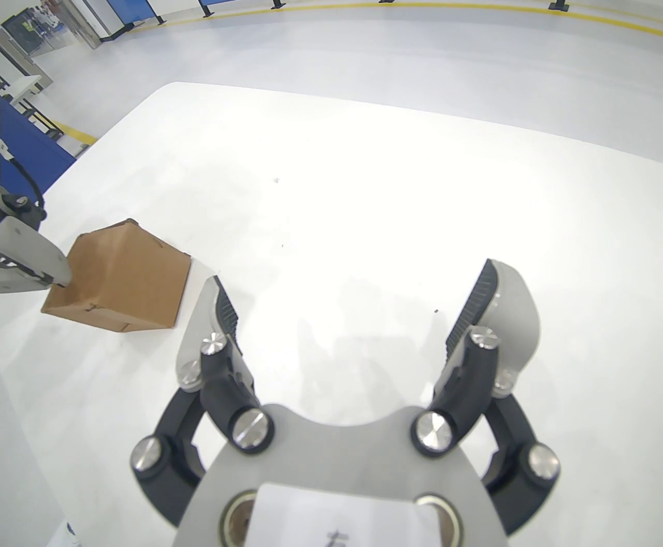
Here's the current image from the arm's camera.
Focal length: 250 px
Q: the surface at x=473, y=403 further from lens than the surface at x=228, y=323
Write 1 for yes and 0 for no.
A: 0
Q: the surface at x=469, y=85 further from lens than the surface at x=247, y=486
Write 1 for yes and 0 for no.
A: 1
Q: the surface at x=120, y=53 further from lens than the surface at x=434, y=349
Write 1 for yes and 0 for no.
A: 1
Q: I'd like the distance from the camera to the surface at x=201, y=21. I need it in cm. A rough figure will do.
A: 320
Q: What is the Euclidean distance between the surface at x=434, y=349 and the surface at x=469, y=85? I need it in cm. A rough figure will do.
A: 178
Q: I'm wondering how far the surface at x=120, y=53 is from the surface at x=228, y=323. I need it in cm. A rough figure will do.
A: 554
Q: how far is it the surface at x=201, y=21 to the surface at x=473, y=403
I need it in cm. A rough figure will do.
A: 500
